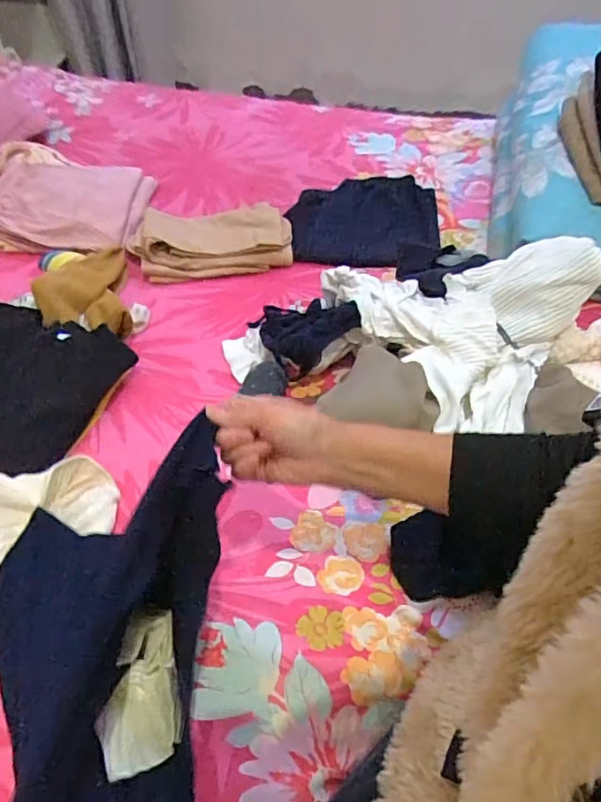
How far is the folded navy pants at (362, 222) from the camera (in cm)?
99.4
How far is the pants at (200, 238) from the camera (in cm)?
92.9
